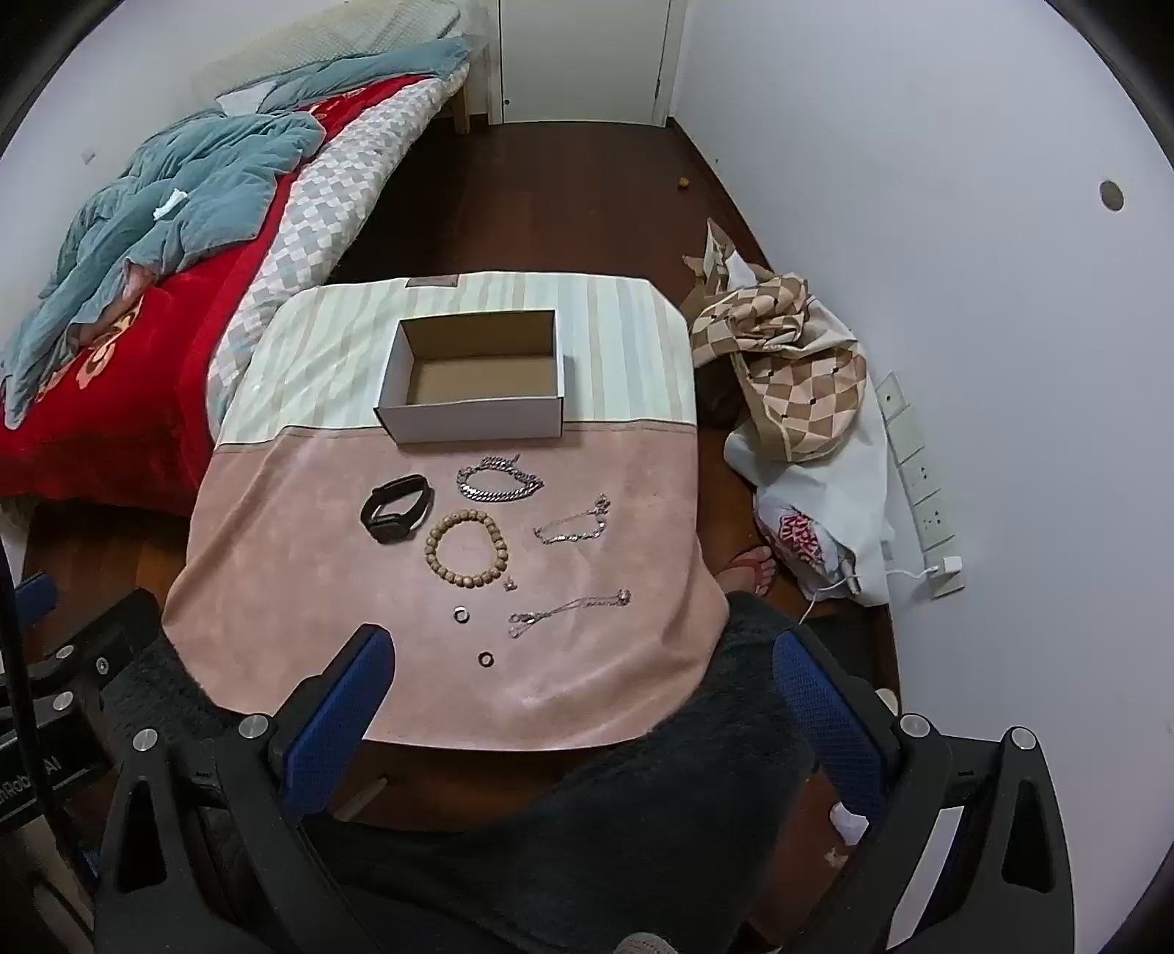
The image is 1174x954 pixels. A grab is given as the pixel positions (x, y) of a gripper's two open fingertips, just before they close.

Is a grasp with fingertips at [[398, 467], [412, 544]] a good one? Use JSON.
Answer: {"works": true}

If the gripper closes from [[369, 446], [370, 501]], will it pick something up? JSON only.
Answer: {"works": false, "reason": "slips"}

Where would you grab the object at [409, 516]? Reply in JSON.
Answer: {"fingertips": [[394, 542], [399, 471]]}

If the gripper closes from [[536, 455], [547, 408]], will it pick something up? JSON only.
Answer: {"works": false, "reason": "off_balance"}

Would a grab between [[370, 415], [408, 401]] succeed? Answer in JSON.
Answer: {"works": true}

